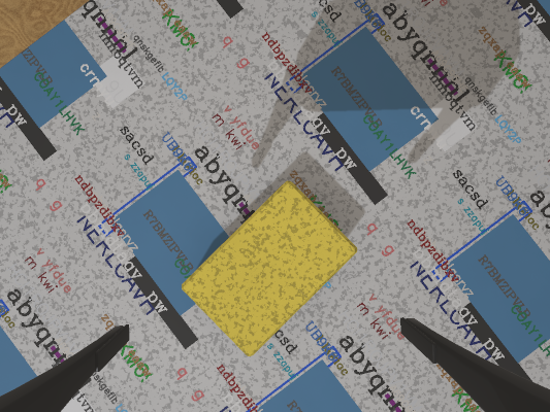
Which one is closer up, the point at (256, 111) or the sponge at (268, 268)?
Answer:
sponge at (268, 268)
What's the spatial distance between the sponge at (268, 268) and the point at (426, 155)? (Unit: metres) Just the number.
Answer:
0.155
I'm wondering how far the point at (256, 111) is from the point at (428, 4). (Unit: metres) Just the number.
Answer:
0.161
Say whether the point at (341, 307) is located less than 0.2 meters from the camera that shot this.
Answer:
No.
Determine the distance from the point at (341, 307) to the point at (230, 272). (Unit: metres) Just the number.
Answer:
0.099
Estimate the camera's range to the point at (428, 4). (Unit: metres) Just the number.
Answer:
0.256
